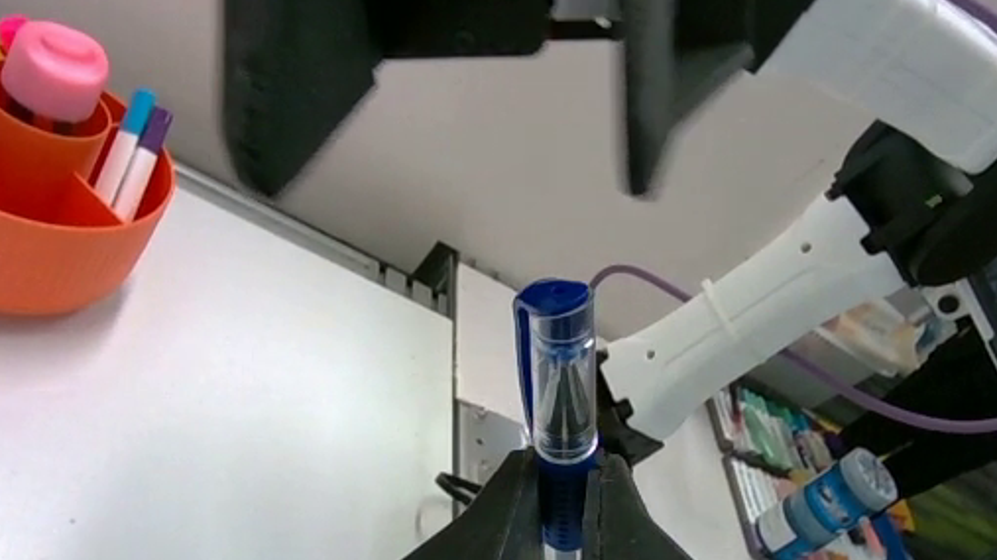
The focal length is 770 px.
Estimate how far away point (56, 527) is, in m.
0.402
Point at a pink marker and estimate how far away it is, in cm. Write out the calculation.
Location: (58, 65)
Edge pixels: (34, 113), (75, 30)
Apparent size = √((75 - 34)² + (113 - 30)²) = 93 px
Physical size ≈ 4.8 cm
Depth = focal length · physical size / apparent size = 770 · 4.8 / 93 = 39.7 cm
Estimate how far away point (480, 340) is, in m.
0.756
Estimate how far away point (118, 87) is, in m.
0.643
